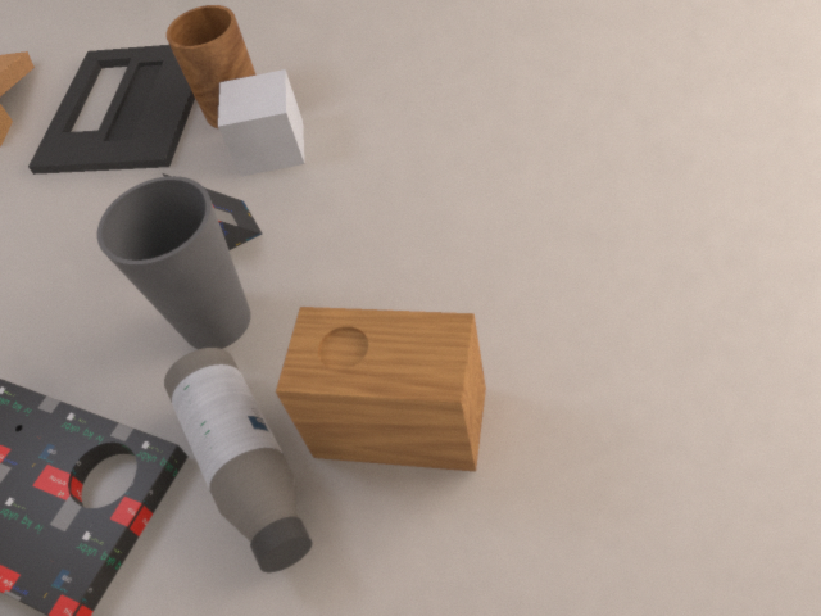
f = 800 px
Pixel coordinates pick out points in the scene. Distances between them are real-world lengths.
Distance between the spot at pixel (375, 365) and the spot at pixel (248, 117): 26.8 cm
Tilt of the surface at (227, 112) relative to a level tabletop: 0 degrees
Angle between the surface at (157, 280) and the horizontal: 84 degrees
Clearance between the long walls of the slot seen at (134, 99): 2.5 cm
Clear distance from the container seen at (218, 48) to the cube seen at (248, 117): 0.7 cm
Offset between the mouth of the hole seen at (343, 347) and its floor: 0.3 cm
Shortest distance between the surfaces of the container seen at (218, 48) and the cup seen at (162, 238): 16.6 cm
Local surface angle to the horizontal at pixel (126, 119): 0 degrees
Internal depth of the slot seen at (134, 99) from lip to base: 0.4 cm
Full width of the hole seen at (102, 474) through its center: 4.2 cm
